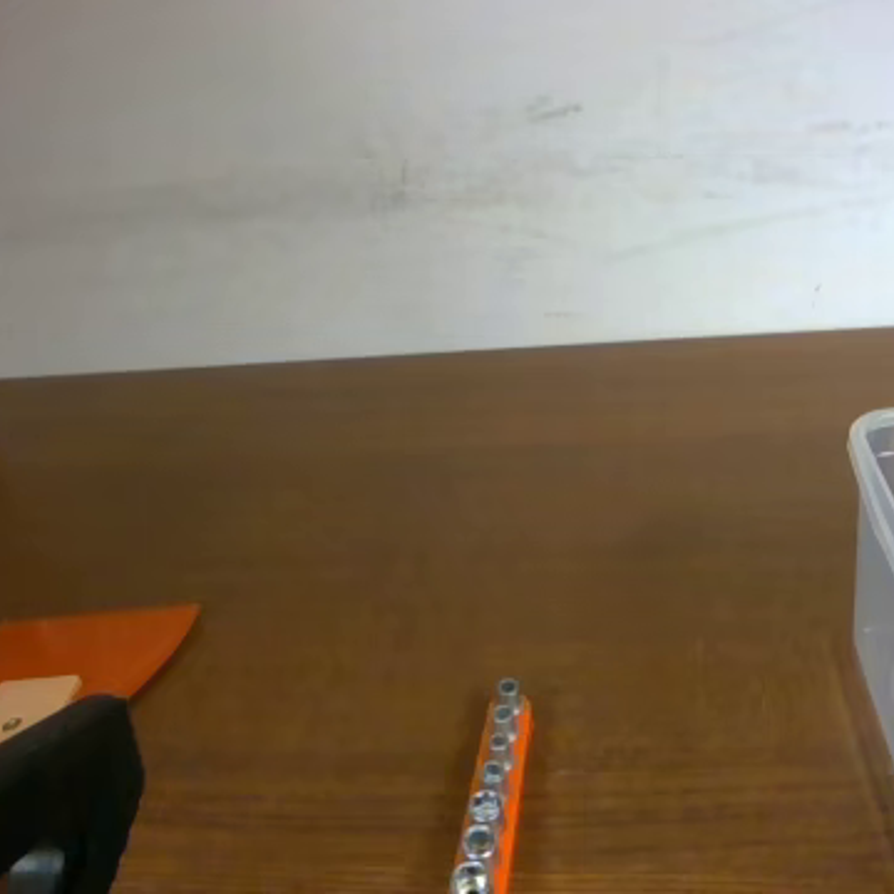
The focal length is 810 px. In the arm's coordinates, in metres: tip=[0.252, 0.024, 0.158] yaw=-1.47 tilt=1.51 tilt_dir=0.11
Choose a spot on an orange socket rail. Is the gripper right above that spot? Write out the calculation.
Orange socket rail: at (478, 853)
Going straight down, the gripper lands: below the picture
Gap right in the picture ≈ -0.028 m
Gap up in the picture ≈ 0.085 m
Picture right, in the arm's axes = (cos(yaw), sin(yaw)) = (cos(-1.47), sin(-1.47)) = (0.101, -0.995)
Picture up, in the arm's axes = (-sin(yaw), cos(yaw)) = (0.995, 0.101)
Move = gap right × picture right + gap up × picture up = -0.028 × (0.101, -0.995) + 0.085 × (0.995, 0.101) = (0.082, 0.036) m
New position = tip + move = (0.252, 0.024) + (0.082, 0.036) = (0.334, 0.060) m
Distance to move = √(0.082² + 0.036²) = 0.090 m
Lined up (within 0.02 m)? 0.090 ≥ 0.02, so no
